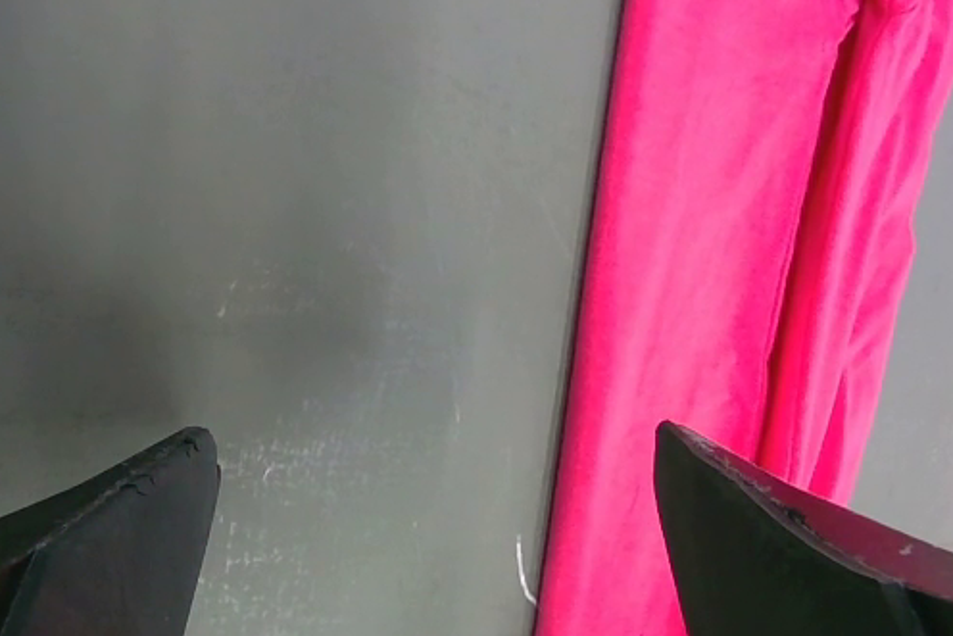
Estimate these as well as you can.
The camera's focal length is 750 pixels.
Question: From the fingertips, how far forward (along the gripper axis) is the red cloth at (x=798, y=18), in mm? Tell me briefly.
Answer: 170 millimeters more.

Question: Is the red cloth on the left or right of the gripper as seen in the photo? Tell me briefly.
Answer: Right!

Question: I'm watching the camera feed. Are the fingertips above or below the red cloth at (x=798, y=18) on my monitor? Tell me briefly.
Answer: The fingertips appear below the red cloth at (x=798, y=18) in the image.

